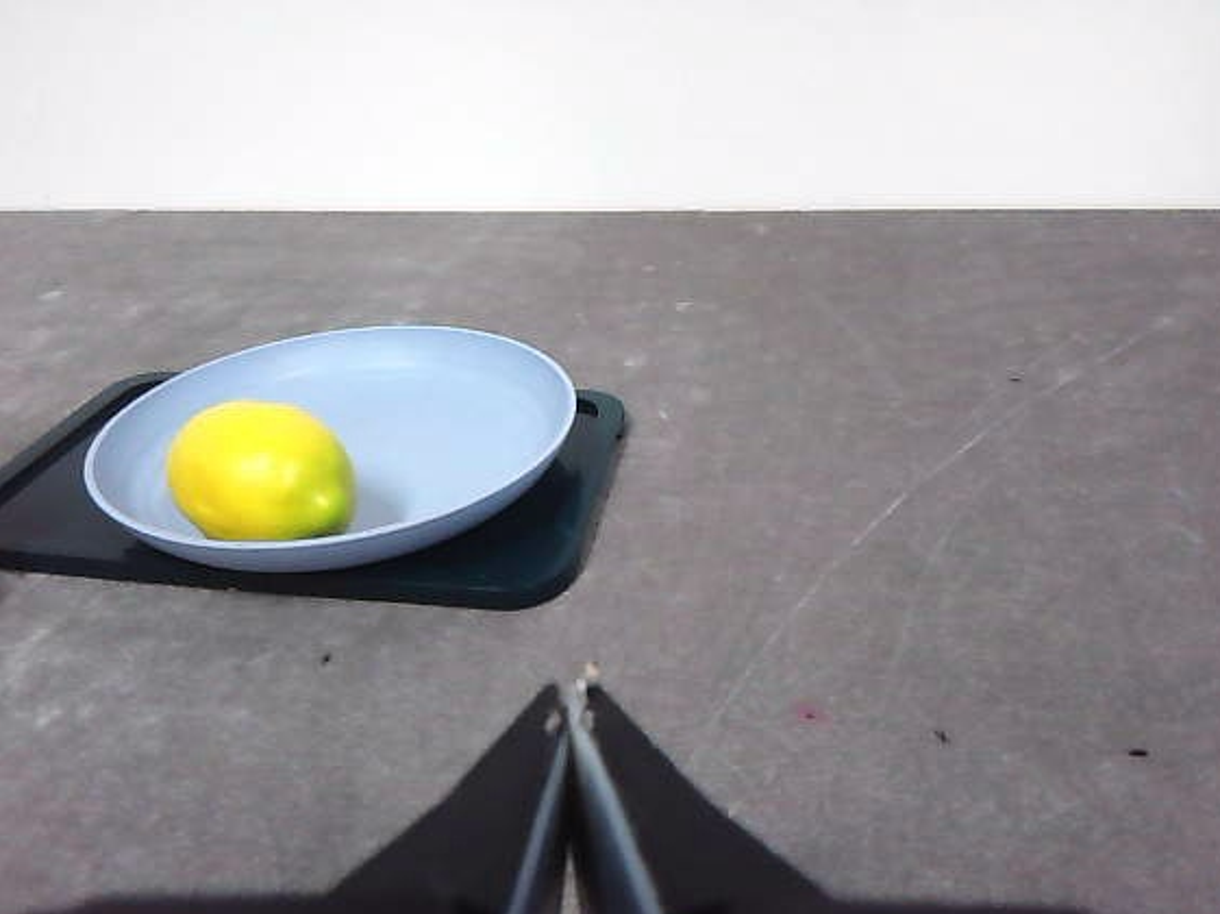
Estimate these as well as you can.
Who's closer to the camera, the lemon or the plate?
lemon
How distant is the plate @ (451, 418) from the lemon @ (257, 468), in inches? Digits only.
5.1
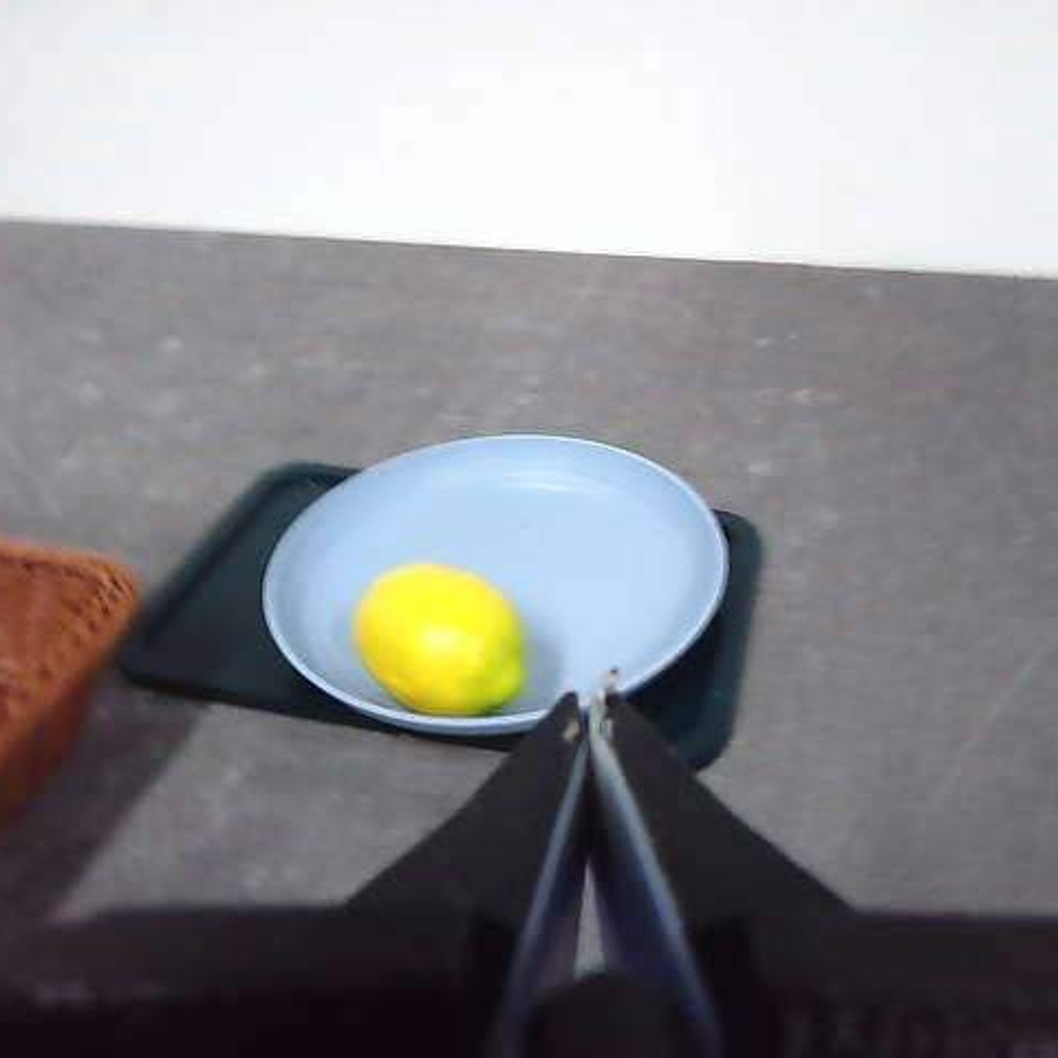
Who's closer to the camera, the light-blue plate or the lemon @ (437, 638)?
lemon
How distant is the light-blue plate @ (600, 545) from the lemon @ (437, 638), in inches? Digits only.
5.2
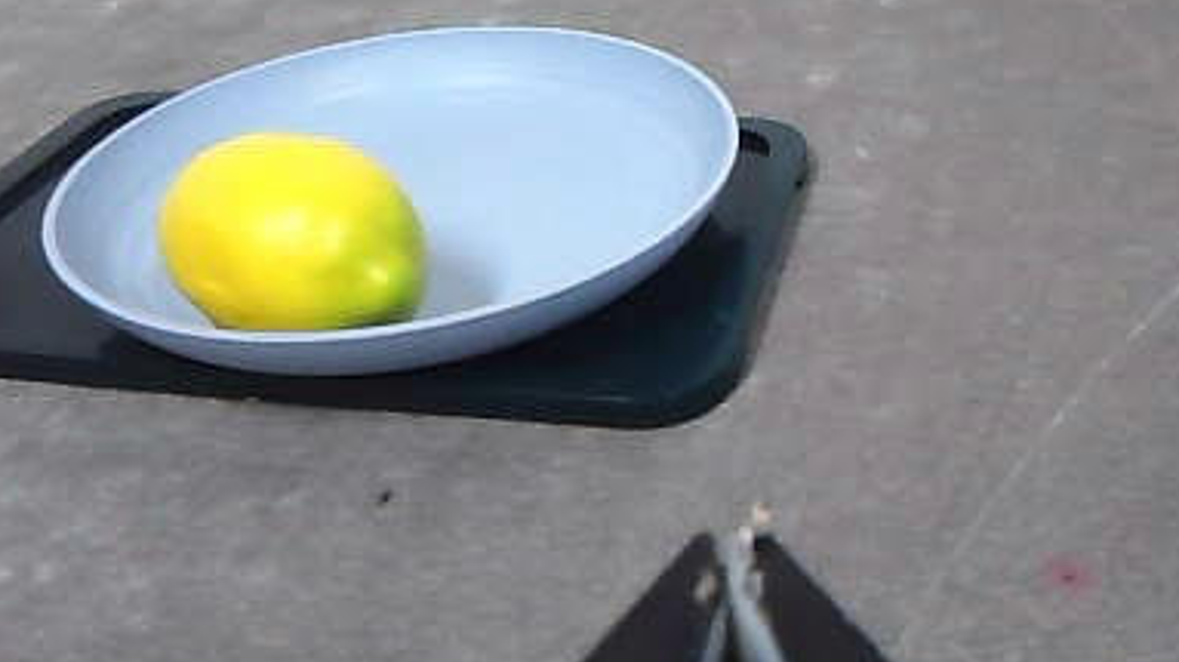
Who's closer to the camera, the lemon or the plate?
lemon
How distant is the plate @ (561, 158) from the lemon @ (287, 229), in inches? Digits only.
5.1
